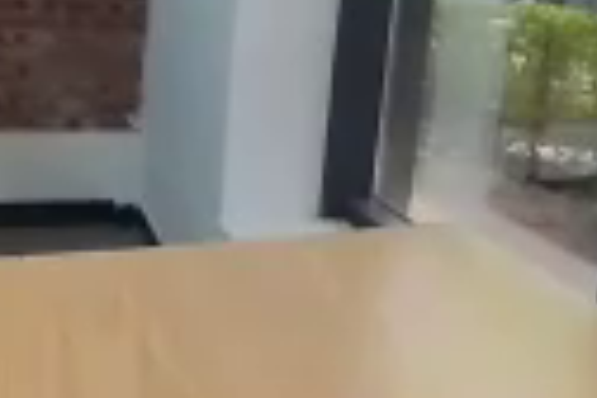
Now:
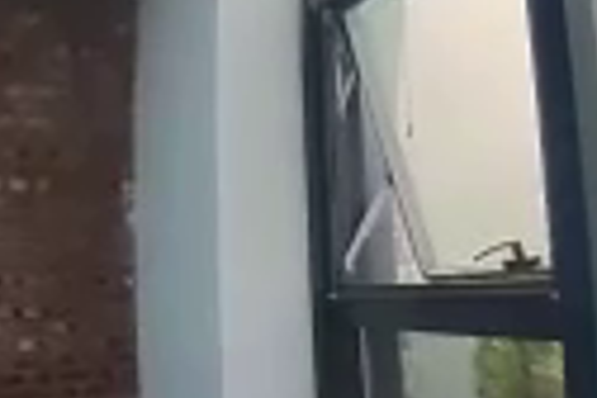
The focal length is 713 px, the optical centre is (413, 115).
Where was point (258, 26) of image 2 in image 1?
out of view
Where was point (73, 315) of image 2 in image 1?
out of view
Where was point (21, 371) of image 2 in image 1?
out of view
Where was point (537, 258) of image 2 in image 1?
out of view
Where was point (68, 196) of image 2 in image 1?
out of view
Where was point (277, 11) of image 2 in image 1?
out of view
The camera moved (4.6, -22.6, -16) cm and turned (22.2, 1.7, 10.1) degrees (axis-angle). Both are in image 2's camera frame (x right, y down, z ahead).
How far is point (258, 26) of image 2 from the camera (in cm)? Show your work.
Same point in image 1: out of view, so can't triangulate
Depth by eye: about 187.6 cm
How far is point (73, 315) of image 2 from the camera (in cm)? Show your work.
Same point in image 1: out of view, so can't triangulate
Depth by eye: about 248.0 cm
